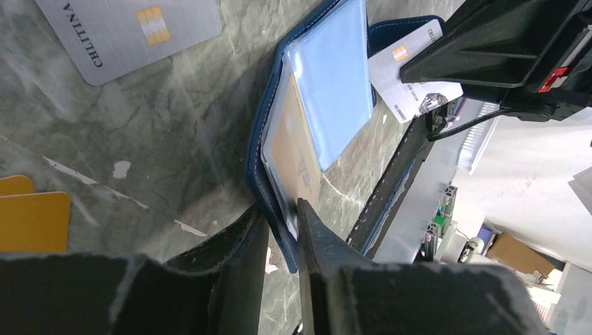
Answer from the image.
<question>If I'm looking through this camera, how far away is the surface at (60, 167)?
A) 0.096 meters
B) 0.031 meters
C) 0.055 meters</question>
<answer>A) 0.096 meters</answer>
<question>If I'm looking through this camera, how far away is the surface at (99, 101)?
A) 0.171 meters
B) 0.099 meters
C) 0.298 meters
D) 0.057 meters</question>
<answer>B) 0.099 meters</answer>
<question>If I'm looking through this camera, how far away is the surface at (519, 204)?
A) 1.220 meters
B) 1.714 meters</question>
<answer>B) 1.714 meters</answer>
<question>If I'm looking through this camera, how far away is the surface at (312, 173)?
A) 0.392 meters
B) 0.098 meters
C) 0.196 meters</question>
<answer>C) 0.196 meters</answer>
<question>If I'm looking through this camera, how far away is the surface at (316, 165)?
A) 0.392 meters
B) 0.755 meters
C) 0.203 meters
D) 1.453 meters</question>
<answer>C) 0.203 meters</answer>
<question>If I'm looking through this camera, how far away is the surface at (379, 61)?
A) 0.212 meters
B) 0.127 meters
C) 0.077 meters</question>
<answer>A) 0.212 meters</answer>
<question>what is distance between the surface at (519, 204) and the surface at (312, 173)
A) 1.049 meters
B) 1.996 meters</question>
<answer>B) 1.996 meters</answer>
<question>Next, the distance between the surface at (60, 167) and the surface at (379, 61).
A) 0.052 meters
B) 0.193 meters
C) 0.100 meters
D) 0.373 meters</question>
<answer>B) 0.193 meters</answer>
